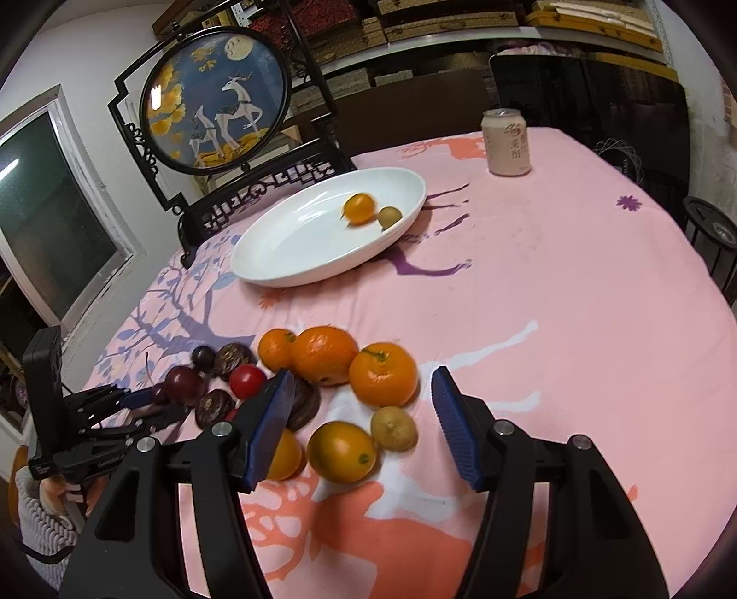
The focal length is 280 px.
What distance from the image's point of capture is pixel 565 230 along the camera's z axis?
0.709 feet

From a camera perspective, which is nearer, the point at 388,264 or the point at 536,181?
the point at 388,264

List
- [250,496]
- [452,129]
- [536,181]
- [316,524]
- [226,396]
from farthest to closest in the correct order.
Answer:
[452,129], [536,181], [226,396], [250,496], [316,524]

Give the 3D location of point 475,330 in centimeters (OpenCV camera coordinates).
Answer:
(7.6, 2.0, 18.5)

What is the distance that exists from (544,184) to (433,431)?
32.2 cm

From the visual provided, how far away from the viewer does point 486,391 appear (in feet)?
0.497

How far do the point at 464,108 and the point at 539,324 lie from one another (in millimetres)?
1062

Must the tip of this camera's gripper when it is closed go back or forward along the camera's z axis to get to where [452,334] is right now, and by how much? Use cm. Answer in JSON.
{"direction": "forward", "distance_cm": 6.0}

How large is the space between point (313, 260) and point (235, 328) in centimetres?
11.5

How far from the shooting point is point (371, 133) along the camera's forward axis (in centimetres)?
104.9

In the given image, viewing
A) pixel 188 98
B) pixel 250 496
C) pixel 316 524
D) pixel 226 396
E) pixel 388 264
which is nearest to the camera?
pixel 316 524

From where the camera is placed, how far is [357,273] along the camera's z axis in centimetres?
27.3

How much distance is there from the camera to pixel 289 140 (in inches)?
42.89

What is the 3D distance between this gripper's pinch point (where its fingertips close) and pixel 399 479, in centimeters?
6.4

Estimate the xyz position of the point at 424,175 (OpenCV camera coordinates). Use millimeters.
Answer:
(91, -192, 400)

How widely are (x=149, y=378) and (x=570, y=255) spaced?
0.474 metres

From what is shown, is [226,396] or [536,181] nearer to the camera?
[226,396]

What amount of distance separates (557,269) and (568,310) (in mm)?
44

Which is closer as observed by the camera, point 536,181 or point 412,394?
point 412,394

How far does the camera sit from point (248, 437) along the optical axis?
7.3 centimetres

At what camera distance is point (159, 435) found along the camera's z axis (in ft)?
0.665

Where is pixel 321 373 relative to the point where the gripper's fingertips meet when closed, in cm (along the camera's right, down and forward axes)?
(-2.9, 0.9, 4.5)

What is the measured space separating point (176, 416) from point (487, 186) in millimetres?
431

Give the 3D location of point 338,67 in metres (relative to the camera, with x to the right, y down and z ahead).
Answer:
(-0.108, -0.959, 0.873)

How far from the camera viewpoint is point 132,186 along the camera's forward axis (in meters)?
0.940

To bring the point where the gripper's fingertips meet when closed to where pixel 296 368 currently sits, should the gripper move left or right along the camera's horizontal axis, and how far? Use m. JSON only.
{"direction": "left", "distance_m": 0.047}

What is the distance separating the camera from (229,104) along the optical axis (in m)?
0.383
